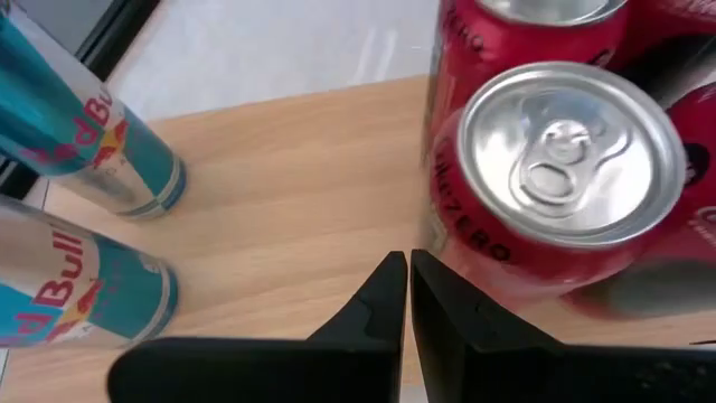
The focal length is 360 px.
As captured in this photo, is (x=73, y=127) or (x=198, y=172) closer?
(x=73, y=127)

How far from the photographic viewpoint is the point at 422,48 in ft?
1.063

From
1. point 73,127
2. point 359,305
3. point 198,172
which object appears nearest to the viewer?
point 359,305

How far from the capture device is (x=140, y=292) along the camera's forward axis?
174 mm

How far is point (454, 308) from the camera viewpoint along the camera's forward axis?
68 mm

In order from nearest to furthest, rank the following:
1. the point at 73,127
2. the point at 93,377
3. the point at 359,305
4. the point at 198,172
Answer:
1. the point at 359,305
2. the point at 73,127
3. the point at 93,377
4. the point at 198,172

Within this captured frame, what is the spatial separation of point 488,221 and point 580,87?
0.042 m

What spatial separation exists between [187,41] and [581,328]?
39.6 centimetres

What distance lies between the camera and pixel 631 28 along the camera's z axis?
13.6 cm

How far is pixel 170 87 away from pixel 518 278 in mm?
343

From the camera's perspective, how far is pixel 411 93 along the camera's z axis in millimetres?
252

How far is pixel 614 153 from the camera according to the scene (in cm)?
8.5

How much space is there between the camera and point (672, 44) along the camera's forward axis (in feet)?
0.449

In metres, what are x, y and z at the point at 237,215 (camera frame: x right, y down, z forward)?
(-0.076, 0.006, 0.223)

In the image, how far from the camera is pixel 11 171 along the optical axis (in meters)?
0.291

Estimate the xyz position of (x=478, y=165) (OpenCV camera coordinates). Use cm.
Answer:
(2.9, -1.0, 8.9)

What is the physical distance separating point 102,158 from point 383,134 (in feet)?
0.511

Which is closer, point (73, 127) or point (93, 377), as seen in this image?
point (73, 127)

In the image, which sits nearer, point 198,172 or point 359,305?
point 359,305

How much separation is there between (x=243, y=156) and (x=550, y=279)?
0.664 feet

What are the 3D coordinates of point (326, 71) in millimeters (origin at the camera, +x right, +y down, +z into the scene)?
(-31, -120, 323)

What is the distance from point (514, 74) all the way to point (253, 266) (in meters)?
0.168

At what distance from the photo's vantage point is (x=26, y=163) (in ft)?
0.506
